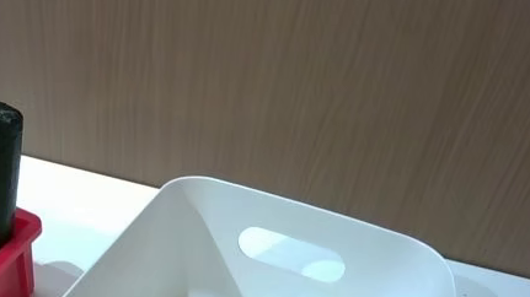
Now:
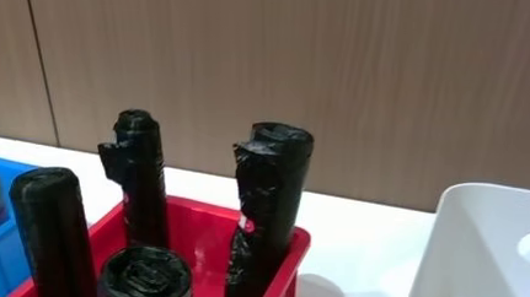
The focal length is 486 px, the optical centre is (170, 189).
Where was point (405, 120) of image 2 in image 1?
[180, 104]
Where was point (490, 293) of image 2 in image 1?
[219, 284]
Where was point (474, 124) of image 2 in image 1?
[240, 113]
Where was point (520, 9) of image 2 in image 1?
[274, 2]
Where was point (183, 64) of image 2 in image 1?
out of view
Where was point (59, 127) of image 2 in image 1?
out of view
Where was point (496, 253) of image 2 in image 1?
[221, 246]
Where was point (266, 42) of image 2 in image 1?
[43, 7]
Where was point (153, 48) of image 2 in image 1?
out of view
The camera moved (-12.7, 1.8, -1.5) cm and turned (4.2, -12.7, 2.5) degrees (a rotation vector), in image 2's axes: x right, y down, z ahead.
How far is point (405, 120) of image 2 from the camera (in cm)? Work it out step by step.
Match in image 1: (180, 104)
Lens distortion: small
With the camera's turn undone = (180, 104) rotated by (-4.2, 12.7, -2.5) degrees = (286, 136)
Parallax in x = 286 - 405 = -119 px
Pixels from centre = 286 - 170 = 116 px
Depth = (focal length × move right - pixels from centre × move ahead) / parallax = (486 × (-12.7) - 116 × (-1.5)) / (-119) = (-6172.2 - (-174)) / (-119) = -5998.2 / (-119) = 50.4 cm
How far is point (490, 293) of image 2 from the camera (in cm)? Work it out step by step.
Match in image 1: (219, 284)
Lens distortion: small
With the camera's turn undone = (219, 284) rotated by (-4.2, 12.7, -2.5) degrees = (339, 323)
Parallax in x = 339 - 490 = -151 px
Pixels from centre = 339 - 170 = 169 px
Depth = (focal length × move right - pixels from centre × move ahead) / parallax = (486 × (-12.7) - 169 × (-1.5)) / (-151) = (-6172.2 - (-253.5)) / (-151) = -5918.7 / (-151) = 39.2 cm
